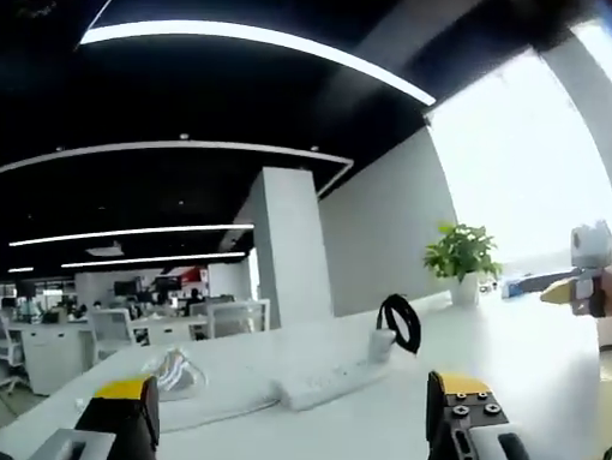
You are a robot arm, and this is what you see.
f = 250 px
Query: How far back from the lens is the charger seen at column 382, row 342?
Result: About 0.37 m
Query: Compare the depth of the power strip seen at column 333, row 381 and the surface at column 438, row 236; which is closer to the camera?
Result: The power strip seen at column 333, row 381
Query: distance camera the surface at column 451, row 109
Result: About 2.25 m
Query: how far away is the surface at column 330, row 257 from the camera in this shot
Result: About 4.60 m
